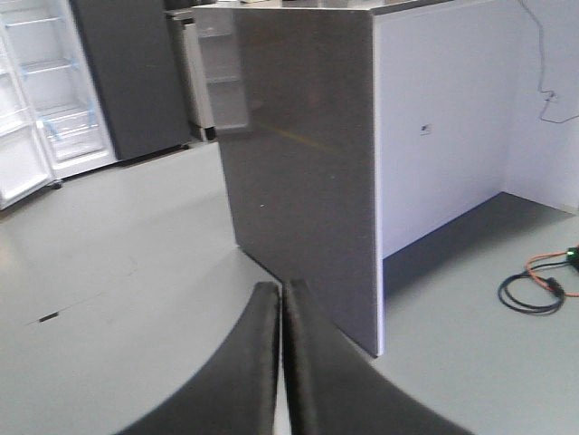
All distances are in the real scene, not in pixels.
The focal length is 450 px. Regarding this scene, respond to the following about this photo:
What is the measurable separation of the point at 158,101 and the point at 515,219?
6.667 feet

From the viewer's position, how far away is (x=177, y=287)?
161.5cm

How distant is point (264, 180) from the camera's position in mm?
1431

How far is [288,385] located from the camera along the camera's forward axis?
97 mm

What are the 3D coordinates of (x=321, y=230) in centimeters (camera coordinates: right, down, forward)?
(12.2, 8.9, 126.0)

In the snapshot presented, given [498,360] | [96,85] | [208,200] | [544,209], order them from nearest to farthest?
[498,360] → [544,209] → [208,200] → [96,85]

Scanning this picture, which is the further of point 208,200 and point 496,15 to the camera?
point 208,200

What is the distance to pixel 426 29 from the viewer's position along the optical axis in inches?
54.62

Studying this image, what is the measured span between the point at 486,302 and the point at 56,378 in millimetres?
1306

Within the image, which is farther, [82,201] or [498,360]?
[82,201]

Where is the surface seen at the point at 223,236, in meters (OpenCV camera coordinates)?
(-0.236, 0.160, 1.893)

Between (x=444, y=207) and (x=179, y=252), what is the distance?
1082mm

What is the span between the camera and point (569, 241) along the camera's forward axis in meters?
1.642

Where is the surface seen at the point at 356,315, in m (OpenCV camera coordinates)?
(0.221, 0.329, 1.264)

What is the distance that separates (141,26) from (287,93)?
1731 millimetres

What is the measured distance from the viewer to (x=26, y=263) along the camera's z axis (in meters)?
1.880

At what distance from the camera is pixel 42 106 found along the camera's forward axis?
111.73 inches

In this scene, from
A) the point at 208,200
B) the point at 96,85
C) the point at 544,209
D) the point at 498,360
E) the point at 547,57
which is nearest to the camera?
the point at 498,360

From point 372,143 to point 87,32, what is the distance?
2009 mm

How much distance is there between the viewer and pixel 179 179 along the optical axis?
2.478m

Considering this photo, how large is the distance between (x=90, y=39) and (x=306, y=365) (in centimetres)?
268.4

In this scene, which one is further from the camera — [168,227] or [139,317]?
[168,227]

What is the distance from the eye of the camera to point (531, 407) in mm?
1070
